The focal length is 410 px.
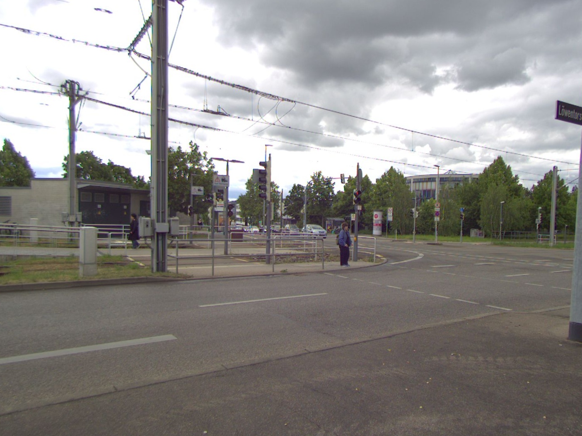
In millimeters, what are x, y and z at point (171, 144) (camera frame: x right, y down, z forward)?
(-9244, -5506, 31700)

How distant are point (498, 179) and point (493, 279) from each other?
200ft

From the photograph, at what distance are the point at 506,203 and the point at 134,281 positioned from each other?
55483mm

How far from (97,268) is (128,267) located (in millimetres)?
817

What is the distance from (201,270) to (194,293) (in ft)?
11.5

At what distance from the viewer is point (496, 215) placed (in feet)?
179

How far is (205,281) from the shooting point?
9.92 m

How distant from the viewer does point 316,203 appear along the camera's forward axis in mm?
77032

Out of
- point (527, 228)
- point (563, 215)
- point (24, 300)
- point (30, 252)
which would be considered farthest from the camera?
point (527, 228)

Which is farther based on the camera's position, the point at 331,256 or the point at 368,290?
the point at 331,256

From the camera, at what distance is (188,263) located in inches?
535

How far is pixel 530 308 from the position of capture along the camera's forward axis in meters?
7.29

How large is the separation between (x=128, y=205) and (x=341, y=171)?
2087 centimetres

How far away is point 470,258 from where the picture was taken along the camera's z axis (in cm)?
1848

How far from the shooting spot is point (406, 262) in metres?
16.1

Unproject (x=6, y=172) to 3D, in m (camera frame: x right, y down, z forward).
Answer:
(-27.96, -4.33, 40.03)

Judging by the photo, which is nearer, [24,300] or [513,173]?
[24,300]

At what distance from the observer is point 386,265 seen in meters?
14.8

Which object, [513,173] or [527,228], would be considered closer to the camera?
[513,173]

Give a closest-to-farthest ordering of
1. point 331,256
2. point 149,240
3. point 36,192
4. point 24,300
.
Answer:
point 24,300 < point 149,240 < point 331,256 < point 36,192

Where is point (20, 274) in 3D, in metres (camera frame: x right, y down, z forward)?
(-6.43, 1.28, 9.62)

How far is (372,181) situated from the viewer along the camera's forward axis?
257 feet

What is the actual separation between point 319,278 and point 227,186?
8908 millimetres
